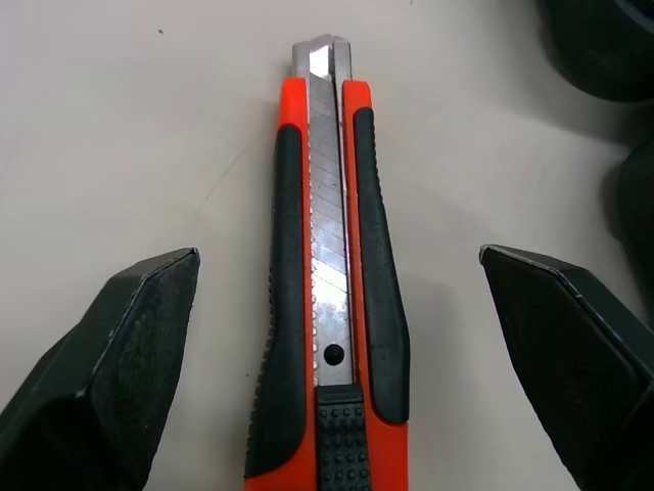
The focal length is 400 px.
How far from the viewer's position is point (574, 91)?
14.5 centimetres

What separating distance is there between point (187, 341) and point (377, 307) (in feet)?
0.169

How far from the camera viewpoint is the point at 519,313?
0.083 metres

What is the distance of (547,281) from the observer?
72 millimetres

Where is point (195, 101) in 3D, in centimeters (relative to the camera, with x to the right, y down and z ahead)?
(-4.4, -4.7, 13.2)

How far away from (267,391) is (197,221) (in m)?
0.057

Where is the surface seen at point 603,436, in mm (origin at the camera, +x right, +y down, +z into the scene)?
(42, 29, 61)

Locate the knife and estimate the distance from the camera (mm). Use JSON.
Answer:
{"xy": [327, 308], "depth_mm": 95}

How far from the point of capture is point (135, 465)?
64 millimetres

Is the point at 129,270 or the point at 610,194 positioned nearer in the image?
the point at 129,270

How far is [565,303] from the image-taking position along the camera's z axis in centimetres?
6.7

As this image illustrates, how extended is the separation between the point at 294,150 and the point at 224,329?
0.169 feet

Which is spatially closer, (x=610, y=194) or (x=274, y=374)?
(x=274, y=374)

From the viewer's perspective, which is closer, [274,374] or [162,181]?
[274,374]

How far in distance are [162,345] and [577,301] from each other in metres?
0.073

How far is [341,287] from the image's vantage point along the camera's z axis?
9.7 centimetres

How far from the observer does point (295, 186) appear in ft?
0.339

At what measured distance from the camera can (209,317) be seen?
10.9cm
